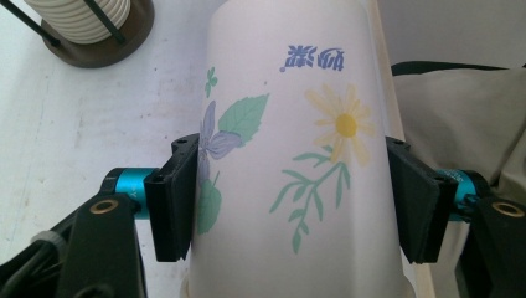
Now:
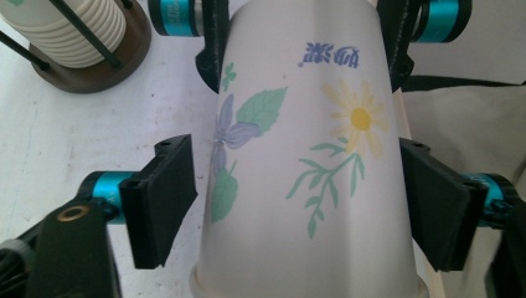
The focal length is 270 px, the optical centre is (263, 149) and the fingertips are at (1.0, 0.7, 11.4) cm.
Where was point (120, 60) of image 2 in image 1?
[125, 36]
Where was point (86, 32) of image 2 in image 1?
[94, 8]
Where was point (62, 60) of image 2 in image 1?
[71, 35]
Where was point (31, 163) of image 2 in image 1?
[44, 131]
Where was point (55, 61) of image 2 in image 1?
[64, 38]
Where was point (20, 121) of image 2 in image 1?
[33, 93]
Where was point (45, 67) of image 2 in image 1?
[56, 43]
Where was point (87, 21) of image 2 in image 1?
out of view
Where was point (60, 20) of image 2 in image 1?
out of view
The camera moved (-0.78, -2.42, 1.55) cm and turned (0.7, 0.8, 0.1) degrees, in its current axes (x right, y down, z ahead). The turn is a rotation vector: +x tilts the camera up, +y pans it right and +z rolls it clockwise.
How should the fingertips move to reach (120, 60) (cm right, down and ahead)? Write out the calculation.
In image 1: (125, 36)
Lens distortion: small
With the camera's turn undone = (125, 36) rotated by (-0.7, -0.8, -0.1) degrees = (121, 39)
Parallax in y = 39 - 60 = -21 px
Pixels from centre = 39 - 149 = -110 px
Depth = (focal length * move down - pixels from centre * move ahead) / parallax = (270 * (-2.42) - (-110) * 1.55) / (-21) = (-653.4 - (-170.5)) / (-21) = -482.9 / (-21) = 23.0 cm
Right of the camera = (x - centre x) * depth / focal length = (120 - 263) * 23.0 / 270 = -12.2 cm
Down from the camera = (y - centre y) * depth / focal length = (60 - 149) * 23.0 / 270 = -7.6 cm
From the fingertips = (right, down, depth) - fingertips = (-12.2, -7.6, 23.0) - (1.0, 0.7, 11.4) = (-13.2, -8.3, 11.6) cm
Would the fingertips close on that exact spot? no
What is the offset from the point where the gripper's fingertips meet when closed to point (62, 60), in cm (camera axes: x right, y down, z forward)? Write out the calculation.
In image 1: (71, 35)
Lens distortion: small
With the camera's turn undone = (71, 35) rotated by (-0.7, -0.8, -0.1) degrees = (66, 38)
Parallax in y = 38 - 60 = -22 px
Pixels from centre = 38 - 149 = -111 px
Depth = (focal length * move down - pixels from centre * move ahead) / parallax = (270 * (-2.42) - (-111) * 1.55) / (-22) = (-653.4 - (-172.05)) / (-22) = -481.35 / (-22) = 21.9 cm
Right of the camera = (x - centre x) * depth / focal length = (62 - 263) * 21.9 / 270 = -16.3 cm
Down from the camera = (y - centre y) * depth / focal length = (60 - 149) * 21.9 / 270 = -7.2 cm
From the fingertips = (right, down, depth) - fingertips = (-16.3, -7.2, 21.9) - (1.0, 0.7, 11.4) = (-17.3, -7.9, 10.5) cm
Would the fingertips close on that exact spot? no
